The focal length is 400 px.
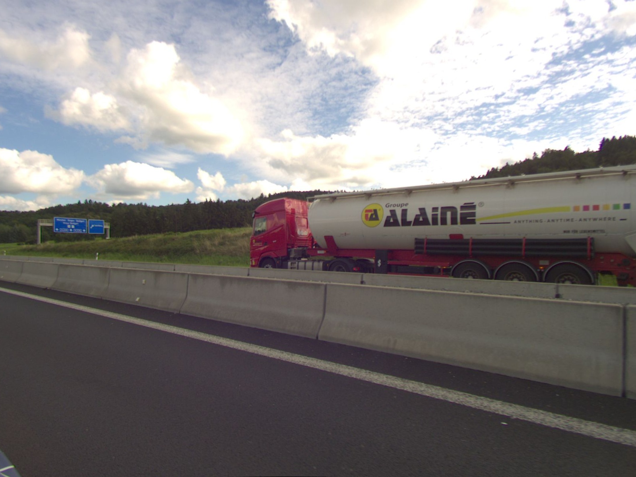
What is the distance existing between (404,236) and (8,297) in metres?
12.7

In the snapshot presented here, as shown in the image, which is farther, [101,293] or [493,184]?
[493,184]

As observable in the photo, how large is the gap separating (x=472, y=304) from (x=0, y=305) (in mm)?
10744

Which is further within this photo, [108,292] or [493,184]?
[493,184]

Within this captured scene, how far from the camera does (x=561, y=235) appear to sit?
39.5 feet

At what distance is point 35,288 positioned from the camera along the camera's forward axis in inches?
502

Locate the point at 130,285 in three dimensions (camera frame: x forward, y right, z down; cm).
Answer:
(943, -462, 112)

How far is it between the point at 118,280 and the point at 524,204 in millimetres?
11791

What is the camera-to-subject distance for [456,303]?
490cm

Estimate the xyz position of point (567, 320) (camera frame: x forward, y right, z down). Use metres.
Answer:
(4.29, 2.54, 0.81)

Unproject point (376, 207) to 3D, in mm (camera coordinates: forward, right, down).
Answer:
(15407, 2215, -1158)

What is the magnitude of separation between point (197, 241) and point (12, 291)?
98.6 ft

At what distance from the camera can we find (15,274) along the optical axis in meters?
14.6

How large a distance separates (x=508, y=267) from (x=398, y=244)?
371 cm

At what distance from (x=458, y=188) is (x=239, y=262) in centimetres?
2325

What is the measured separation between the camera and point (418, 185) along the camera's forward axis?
1526cm

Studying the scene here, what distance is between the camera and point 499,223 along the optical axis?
1283cm

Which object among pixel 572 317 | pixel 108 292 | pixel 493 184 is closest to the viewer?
pixel 572 317

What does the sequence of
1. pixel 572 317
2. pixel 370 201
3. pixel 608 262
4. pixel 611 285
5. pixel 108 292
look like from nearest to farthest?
pixel 572 317, pixel 611 285, pixel 108 292, pixel 608 262, pixel 370 201

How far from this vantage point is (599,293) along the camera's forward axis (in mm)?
6298

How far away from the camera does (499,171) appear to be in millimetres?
12858

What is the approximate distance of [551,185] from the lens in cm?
1226

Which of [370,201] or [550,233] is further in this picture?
[370,201]
